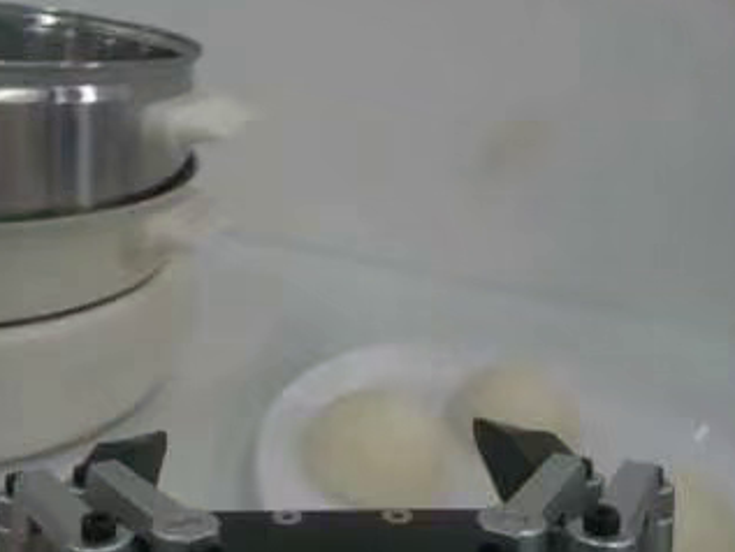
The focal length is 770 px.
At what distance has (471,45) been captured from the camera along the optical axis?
0.704m

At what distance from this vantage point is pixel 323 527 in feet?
0.534

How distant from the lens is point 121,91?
370 millimetres

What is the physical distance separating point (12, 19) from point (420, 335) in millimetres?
412

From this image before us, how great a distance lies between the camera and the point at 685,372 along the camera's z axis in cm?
67.7

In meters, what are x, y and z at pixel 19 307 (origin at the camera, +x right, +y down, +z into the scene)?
(-0.177, 0.016, 0.372)

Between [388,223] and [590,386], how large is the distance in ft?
0.862

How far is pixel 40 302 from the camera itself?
0.379 m

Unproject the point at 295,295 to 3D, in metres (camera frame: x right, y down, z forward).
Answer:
(-0.066, 0.018, 0.686)

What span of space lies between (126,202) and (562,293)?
505 millimetres

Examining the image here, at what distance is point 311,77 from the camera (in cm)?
73.2

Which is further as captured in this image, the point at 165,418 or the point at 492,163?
the point at 492,163

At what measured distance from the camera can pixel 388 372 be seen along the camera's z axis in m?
0.544

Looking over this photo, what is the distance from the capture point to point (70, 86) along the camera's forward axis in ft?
1.130

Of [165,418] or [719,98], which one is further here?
[719,98]

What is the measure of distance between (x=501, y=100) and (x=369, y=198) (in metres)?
0.156

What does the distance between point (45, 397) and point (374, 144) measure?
43.8cm

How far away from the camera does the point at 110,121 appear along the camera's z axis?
36.9 centimetres

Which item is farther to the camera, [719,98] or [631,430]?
[719,98]

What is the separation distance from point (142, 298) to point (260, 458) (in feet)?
0.377

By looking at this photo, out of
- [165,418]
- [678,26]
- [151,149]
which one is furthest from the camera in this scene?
[678,26]

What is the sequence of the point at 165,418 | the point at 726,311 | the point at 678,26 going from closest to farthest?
the point at 165,418 < the point at 678,26 < the point at 726,311

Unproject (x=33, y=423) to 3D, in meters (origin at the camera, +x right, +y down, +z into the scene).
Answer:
(-0.183, 0.080, 0.401)
